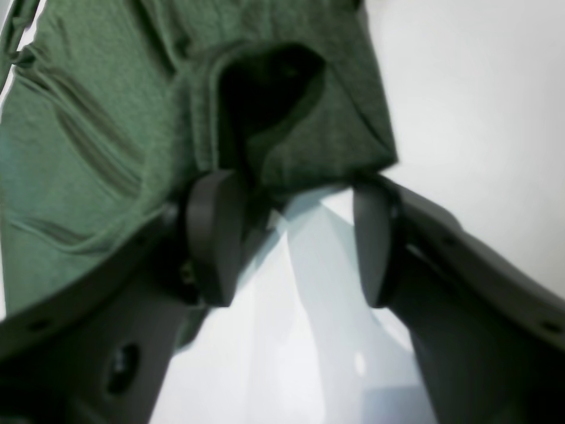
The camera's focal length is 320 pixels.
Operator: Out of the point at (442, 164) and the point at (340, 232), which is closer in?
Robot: the point at (442, 164)
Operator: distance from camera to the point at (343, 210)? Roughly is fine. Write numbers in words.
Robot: one hundred thirty-five millimetres
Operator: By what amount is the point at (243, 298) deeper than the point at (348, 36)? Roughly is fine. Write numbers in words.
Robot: fifty-two millimetres
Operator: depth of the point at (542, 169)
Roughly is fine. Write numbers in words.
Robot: ninety-five millimetres
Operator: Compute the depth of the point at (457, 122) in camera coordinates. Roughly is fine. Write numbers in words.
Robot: one hundred eleven millimetres
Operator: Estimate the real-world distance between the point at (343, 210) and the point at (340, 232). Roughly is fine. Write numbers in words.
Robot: twelve millimetres
